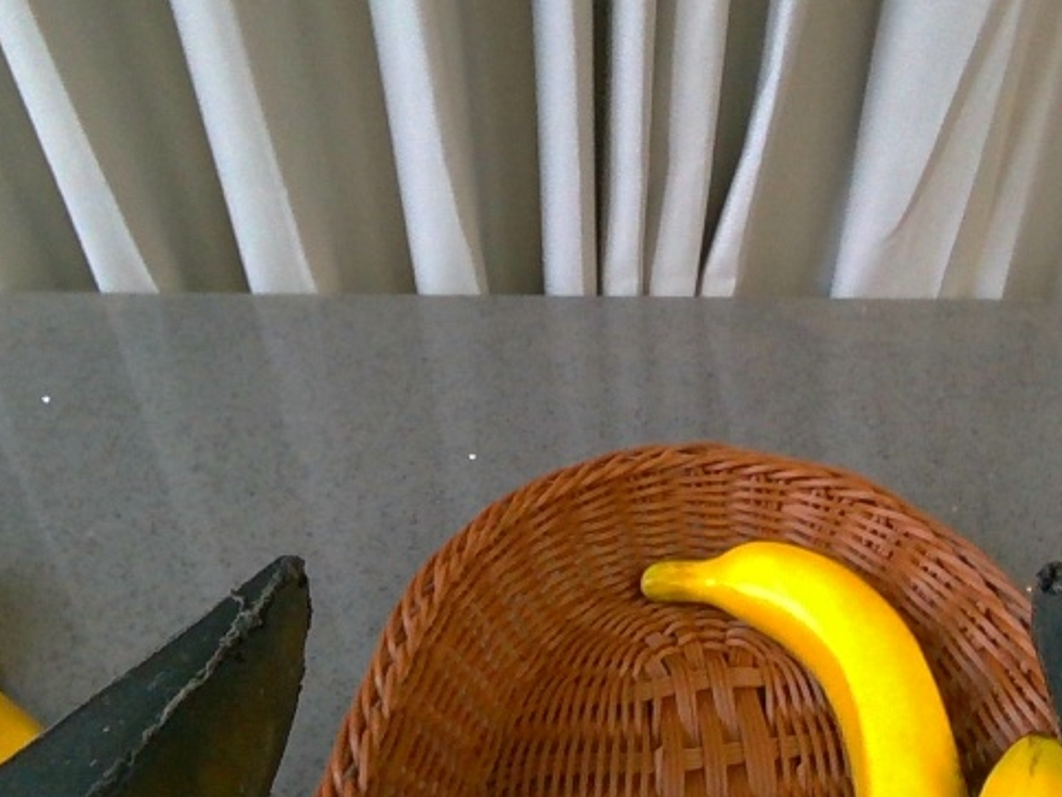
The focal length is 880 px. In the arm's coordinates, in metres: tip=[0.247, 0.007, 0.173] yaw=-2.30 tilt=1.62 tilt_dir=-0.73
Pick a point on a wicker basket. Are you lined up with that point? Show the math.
Wicker basket: pixel (558, 741)
Going straight down, the gripper lands: below the image
Offset right in the image ≈ -0.031 m
Offset up in the image ≈ 0.160 m
Image right, in the arm's axes = (cos(yaw), sin(yaw)) = (cos(-2.30), sin(-2.30)) = (-0.666, -0.746)
Image up, in the arm's axes = (-sin(yaw), cos(yaw)) = (0.746, -0.666)
Move = offset right × image right + offset up × image up = -0.031 × (-0.666, -0.746) + 0.160 × (0.746, -0.666) = (0.140, -0.083) m
Goal = tip + move = (0.247, 0.007) + (0.140, -0.083) = (0.387, -0.076) m
Distance to move = √(0.140² + (-0.083)²) = 0.163 m
Lined up (within 0.02 m)? 0.163 ≥ 0.02, so no
